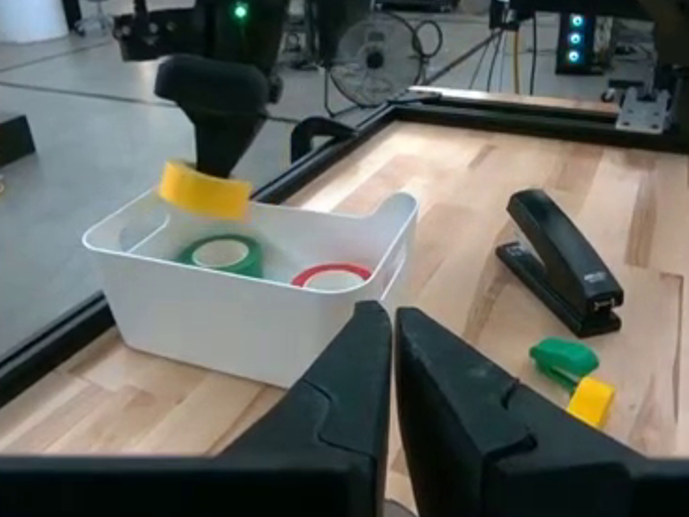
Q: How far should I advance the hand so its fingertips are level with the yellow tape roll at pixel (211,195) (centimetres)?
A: Roughly 31.0 centimetres.
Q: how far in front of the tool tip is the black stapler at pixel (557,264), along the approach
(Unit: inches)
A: About 11.5 inches along the axis.
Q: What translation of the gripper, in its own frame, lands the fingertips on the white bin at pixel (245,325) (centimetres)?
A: The TCP reaches the white bin at pixel (245,325) after a tool-frame translation of 6.3 centimetres to the left, 11.9 centimetres down and 21.3 centimetres forward.
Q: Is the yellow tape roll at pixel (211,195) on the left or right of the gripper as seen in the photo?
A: Easy: left.
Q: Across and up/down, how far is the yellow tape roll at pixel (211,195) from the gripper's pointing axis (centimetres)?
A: Go 9.8 centimetres to the left and 7.0 centimetres down.
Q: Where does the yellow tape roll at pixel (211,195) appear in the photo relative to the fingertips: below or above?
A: In the photo, the yellow tape roll at pixel (211,195) is above the fingertips.
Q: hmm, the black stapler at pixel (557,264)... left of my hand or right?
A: right
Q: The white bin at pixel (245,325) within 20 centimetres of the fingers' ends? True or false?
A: False.
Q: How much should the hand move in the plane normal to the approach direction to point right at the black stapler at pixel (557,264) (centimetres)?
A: The sideways and vertical offset from the gripper's axis to the black stapler at pixel (557,264) is 14.4 centimetres to the right and 11.4 centimetres down.
